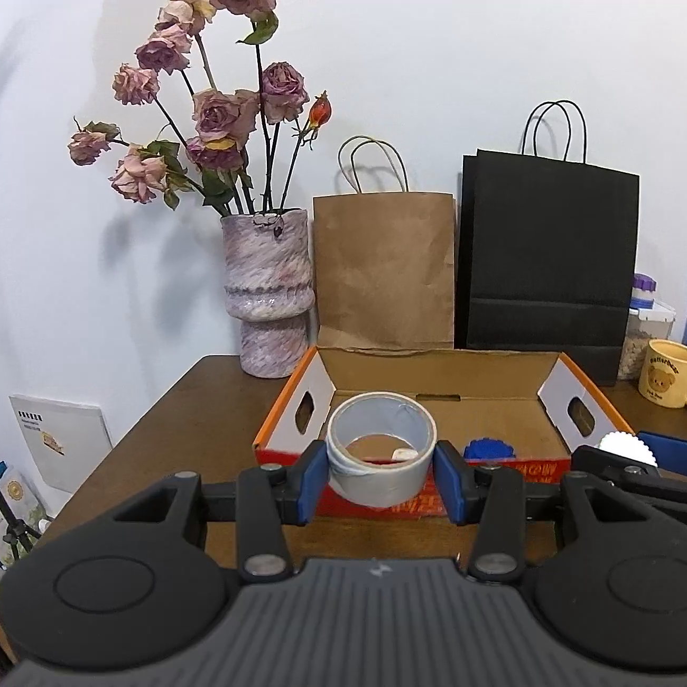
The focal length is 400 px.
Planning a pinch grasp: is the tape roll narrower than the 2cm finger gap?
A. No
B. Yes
A
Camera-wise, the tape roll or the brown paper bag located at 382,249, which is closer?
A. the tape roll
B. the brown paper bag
A
